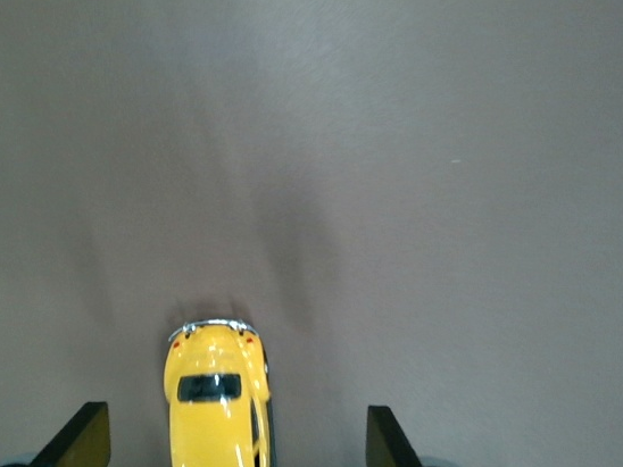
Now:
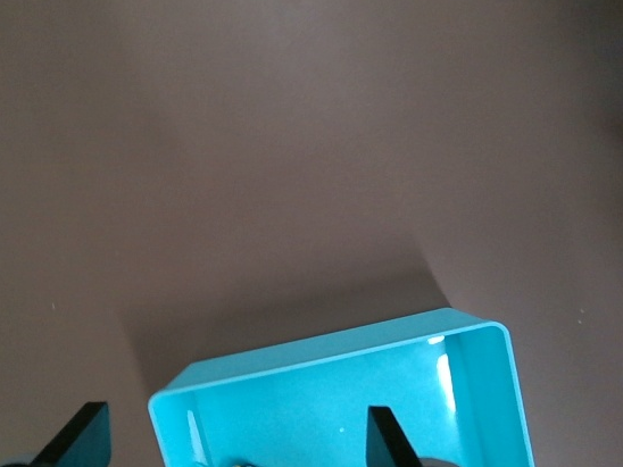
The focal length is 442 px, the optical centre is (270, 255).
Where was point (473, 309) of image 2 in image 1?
out of view
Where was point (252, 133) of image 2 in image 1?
[183, 190]
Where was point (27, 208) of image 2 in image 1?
out of view
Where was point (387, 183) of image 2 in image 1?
[461, 346]
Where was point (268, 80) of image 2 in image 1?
[236, 77]
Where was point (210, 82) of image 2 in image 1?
[106, 61]
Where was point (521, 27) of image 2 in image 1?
out of view
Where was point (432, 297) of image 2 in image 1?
out of view
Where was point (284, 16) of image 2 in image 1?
out of view
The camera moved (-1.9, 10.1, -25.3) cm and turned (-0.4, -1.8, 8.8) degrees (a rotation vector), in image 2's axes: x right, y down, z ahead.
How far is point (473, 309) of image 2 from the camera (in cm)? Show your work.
Match in image 1: out of view, so can't triangulate
Depth: about 46.4 cm
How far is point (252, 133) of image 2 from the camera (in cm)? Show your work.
Match in image 1: (183, 190)
Lens distortion: small
Corrected for the turn = (183, 190) rotated by (0.4, 1.8, -8.8) degrees = (188, 200)
Disparity in y = 200 - 133 = 67 px
Pixels from centre = 200 - 255 = -55 px
Depth = (focal length * move down - pixels from centre * move ahead) / disparity = (442 * 10.1 - (-55) * (-25.3)) / 67 = (4464.2 - 1391.5) / 67 = 3072.7 / 67 = 45.9 cm
